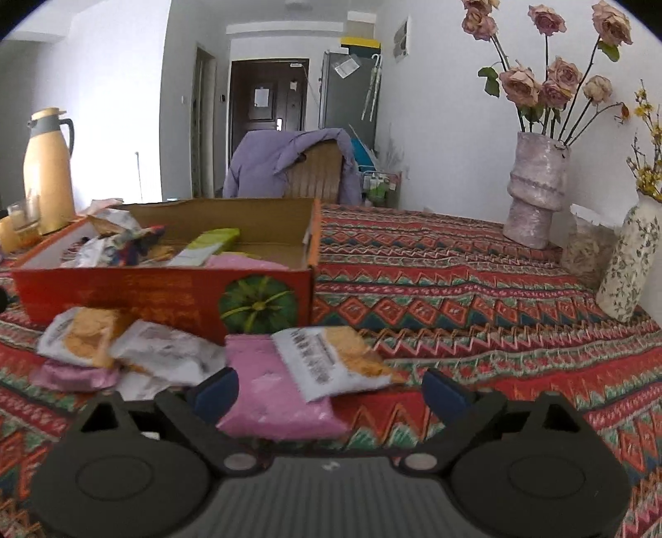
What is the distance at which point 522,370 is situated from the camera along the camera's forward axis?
0.734 ft

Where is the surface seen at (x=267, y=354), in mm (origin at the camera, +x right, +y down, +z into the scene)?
(-43, 37, 201)

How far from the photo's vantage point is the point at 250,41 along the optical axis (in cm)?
324.5

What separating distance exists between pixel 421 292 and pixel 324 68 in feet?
9.842

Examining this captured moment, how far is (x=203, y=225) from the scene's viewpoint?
1.330ft

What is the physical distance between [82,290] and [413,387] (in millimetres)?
280

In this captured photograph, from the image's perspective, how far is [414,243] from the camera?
1.581 ft

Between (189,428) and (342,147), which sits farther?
(342,147)

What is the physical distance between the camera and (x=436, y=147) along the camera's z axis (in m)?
1.330

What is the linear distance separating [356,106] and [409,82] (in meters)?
1.084

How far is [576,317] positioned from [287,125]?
4720 mm

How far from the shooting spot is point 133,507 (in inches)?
1.40

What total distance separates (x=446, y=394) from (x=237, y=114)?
4971 millimetres

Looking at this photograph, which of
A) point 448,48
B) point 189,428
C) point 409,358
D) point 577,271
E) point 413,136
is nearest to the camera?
point 189,428

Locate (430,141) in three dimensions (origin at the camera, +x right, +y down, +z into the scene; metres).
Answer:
(0.507, -0.814, 1.385)

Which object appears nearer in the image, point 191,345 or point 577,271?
point 191,345

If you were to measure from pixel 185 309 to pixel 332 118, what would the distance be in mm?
3020

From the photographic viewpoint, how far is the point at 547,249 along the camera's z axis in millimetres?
546

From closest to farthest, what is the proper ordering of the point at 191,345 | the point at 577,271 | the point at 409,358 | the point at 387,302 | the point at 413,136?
the point at 191,345, the point at 409,358, the point at 387,302, the point at 577,271, the point at 413,136

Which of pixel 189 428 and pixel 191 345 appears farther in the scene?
pixel 191 345

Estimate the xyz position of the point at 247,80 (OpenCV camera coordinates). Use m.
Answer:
(-1.272, -3.284, 3.646)

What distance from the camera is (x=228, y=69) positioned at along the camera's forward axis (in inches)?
136.61

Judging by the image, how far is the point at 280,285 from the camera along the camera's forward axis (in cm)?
20.6
